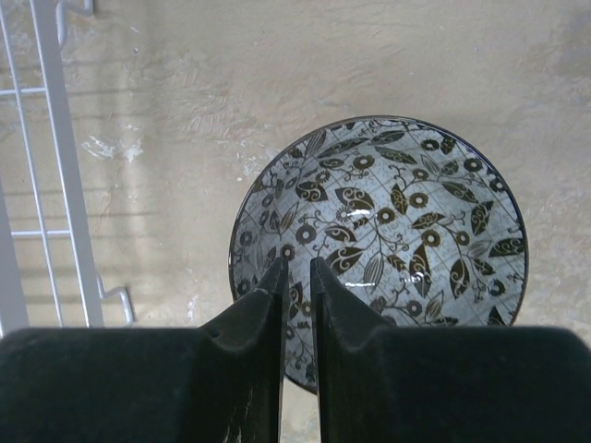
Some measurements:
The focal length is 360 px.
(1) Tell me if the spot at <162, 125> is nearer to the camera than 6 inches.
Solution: no
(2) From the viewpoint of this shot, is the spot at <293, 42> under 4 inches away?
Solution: no
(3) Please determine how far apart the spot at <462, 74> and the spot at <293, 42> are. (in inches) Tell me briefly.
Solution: Best guess: 4.3 inches.
